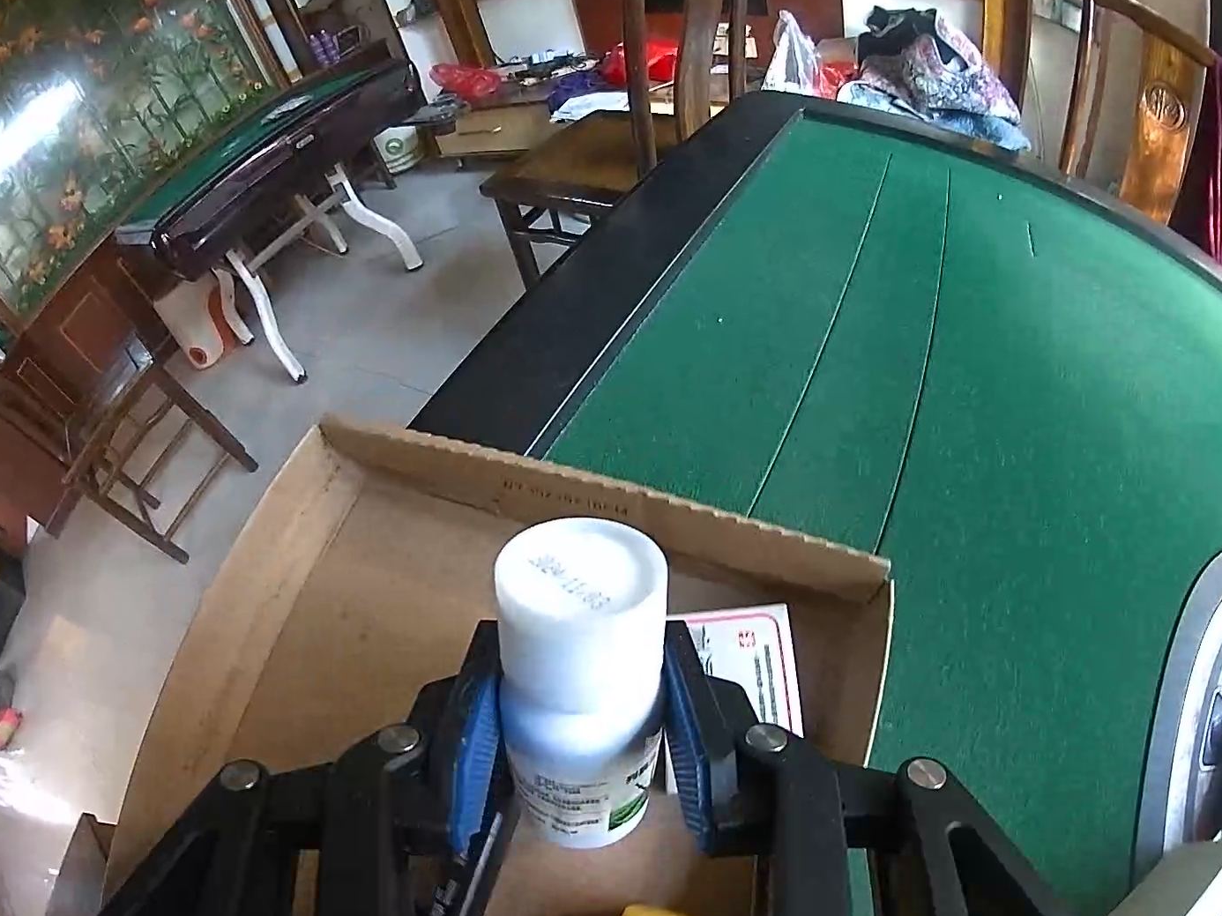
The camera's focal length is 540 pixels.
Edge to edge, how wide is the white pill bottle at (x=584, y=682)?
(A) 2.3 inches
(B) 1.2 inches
(B) 1.2 inches

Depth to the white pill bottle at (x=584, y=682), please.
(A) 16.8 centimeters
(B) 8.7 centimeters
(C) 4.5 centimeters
(B) 8.7 centimeters

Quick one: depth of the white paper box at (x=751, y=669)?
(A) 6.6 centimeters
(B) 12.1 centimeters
(B) 12.1 centimeters

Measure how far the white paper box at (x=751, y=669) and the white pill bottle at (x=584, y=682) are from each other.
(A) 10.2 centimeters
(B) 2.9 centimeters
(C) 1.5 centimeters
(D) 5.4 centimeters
(D) 5.4 centimeters

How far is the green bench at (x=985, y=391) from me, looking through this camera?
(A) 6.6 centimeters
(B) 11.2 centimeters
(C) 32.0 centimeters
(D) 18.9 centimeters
(D) 18.9 centimeters

